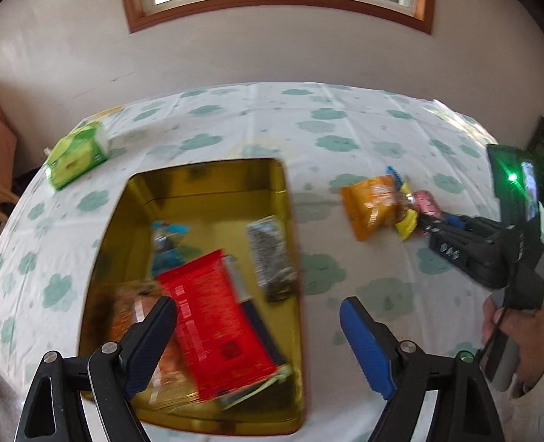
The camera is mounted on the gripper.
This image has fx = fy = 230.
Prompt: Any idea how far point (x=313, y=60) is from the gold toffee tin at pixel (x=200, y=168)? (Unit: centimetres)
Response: 108.2 centimetres

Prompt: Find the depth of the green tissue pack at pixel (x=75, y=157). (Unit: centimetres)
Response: 29.2 centimetres

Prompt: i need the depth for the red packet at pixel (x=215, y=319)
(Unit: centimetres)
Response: 15.4 centimetres

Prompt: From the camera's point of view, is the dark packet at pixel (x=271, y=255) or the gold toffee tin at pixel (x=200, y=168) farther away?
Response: The gold toffee tin

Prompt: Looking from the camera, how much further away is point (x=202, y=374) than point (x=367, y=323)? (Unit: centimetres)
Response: 4.6 centimetres

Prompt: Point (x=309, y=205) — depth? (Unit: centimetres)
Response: 25.7 centimetres

